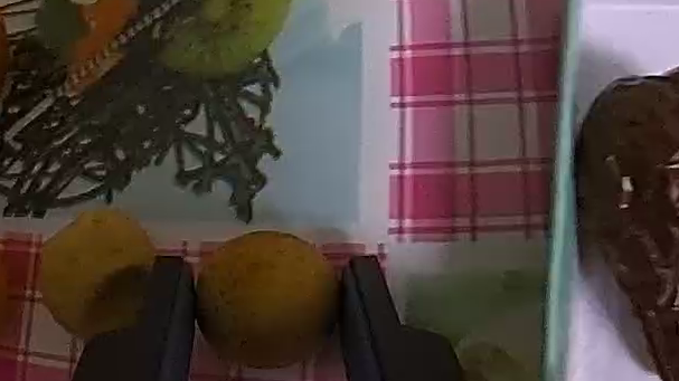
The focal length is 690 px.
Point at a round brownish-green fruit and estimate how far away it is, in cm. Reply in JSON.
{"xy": [264, 283], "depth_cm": 11.5}
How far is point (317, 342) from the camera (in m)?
0.118
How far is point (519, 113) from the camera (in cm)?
13.4
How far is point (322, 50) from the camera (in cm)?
15.3
